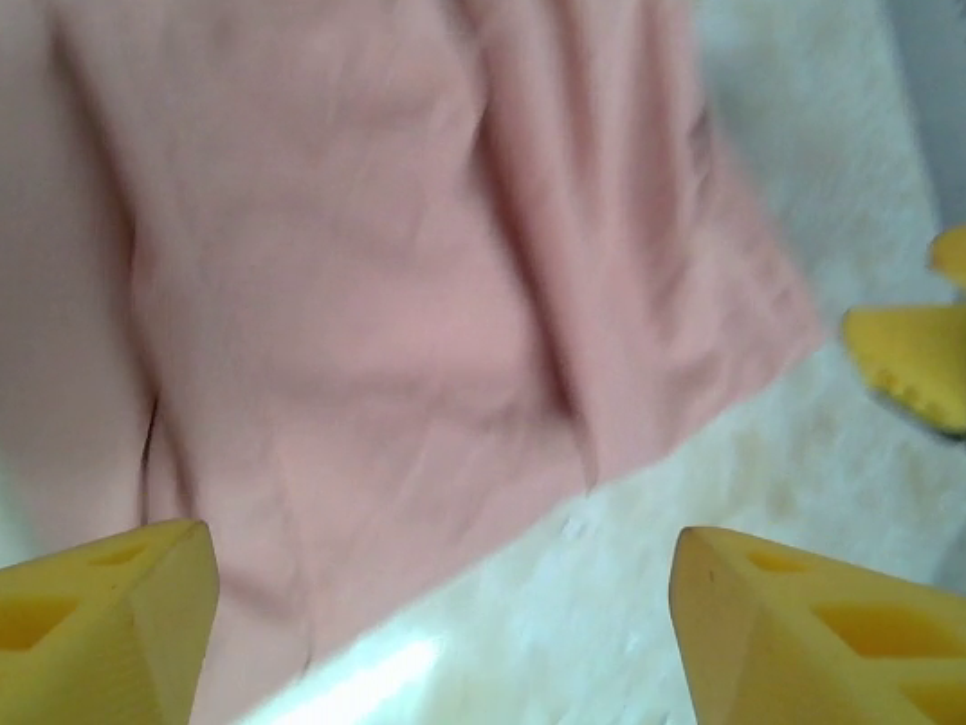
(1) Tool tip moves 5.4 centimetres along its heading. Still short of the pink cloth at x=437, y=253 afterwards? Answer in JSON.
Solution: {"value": true}
